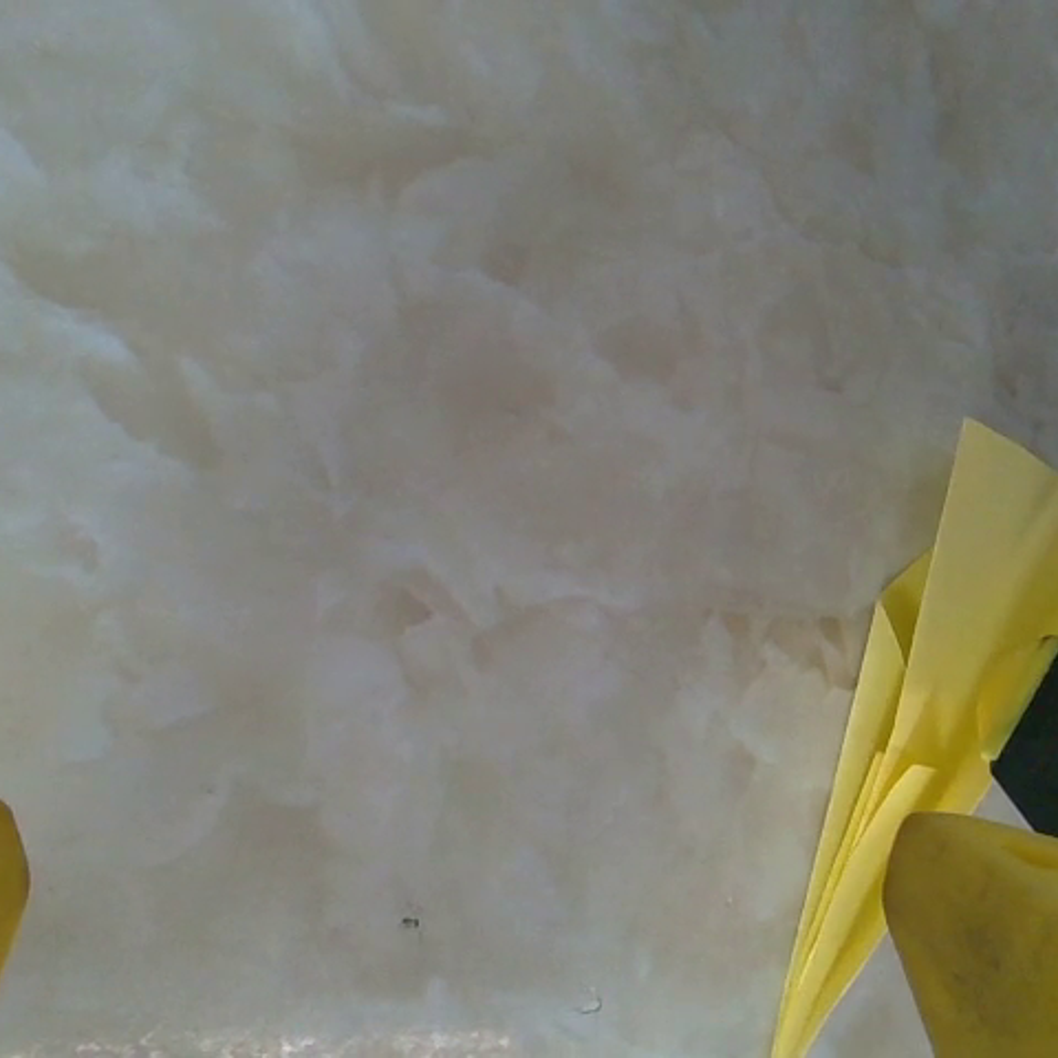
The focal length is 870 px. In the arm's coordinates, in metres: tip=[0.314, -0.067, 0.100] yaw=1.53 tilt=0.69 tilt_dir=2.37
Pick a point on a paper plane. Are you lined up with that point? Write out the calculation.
Paper plane: pixel (959, 730)
Going straight down, the gripper lands at: (238, 724)
Error right in the image ≈ 0.225 m
Error up in the image ≈ -0.019 m
Image right, in the arm's axes = (cos(yaw), sin(yaw)) = (cos(1.53), sin(1.53)) = (0.041, 0.999)
Image up, in the arm's axes = (-sin(yaw), cos(yaw)) = (-0.999, 0.041)
Move = error right × image right + error up × image up = 0.225 × (0.041, 0.999) + (-0.019) × (-0.999, 0.041) = (0.028, 0.224) m
New position = tip + move = (0.314, -0.067) + (0.028, 0.224) = (0.342, 0.157) m
Distance to move = √(0.028² + 0.224²) = 0.226 m
Lined up (within 0.02 m)? 0.226 ≥ 0.02, so no
